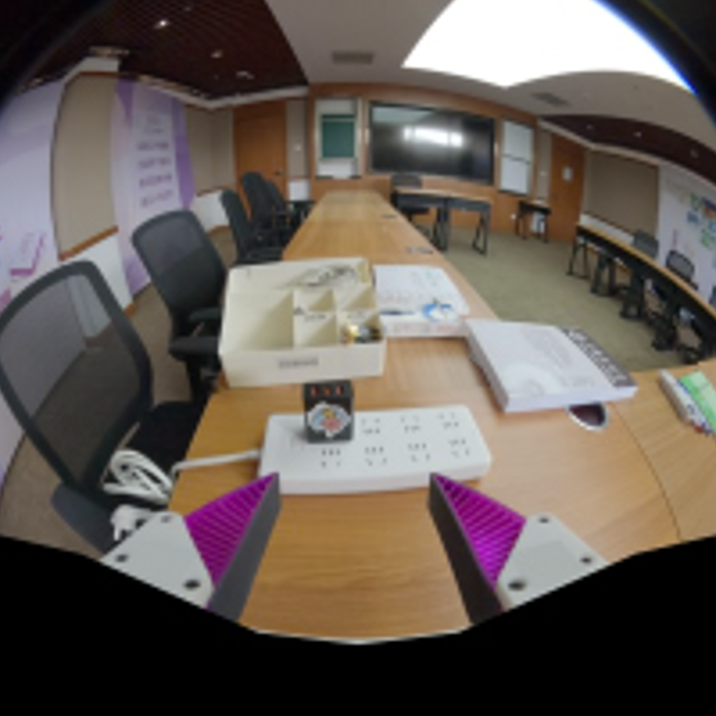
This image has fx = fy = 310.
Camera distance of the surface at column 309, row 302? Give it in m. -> 0.438 meters
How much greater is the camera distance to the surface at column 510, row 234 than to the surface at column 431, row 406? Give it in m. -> 4.784 meters
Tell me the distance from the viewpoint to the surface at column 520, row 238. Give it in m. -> 4.992 meters
